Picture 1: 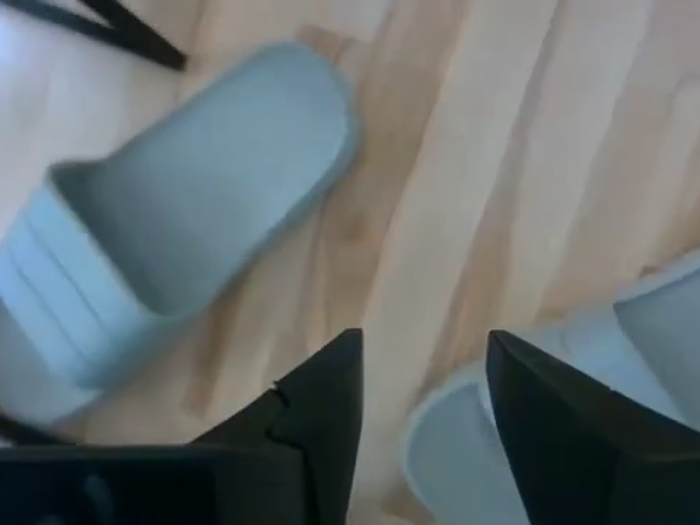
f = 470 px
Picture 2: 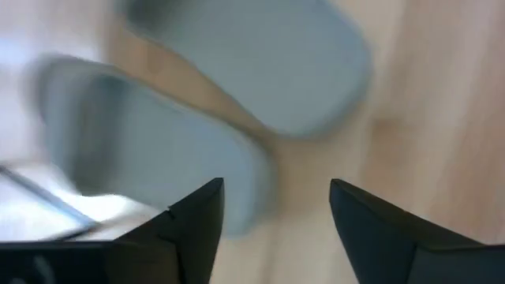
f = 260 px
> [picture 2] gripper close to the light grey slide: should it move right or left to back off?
right
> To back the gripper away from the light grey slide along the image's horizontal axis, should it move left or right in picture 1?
right
